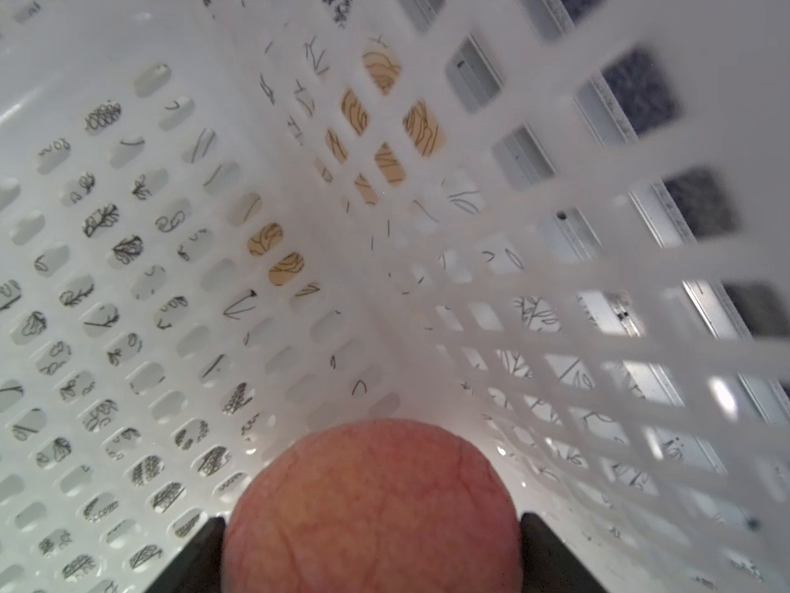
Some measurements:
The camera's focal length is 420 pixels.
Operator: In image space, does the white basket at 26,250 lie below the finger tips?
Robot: no
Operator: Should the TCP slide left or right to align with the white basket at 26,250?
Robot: left
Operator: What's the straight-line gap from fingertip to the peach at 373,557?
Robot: 2.1 centimetres
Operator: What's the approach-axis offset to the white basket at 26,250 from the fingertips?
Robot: 4.1 centimetres
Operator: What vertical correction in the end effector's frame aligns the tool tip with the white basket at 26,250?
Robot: 5.0 centimetres up
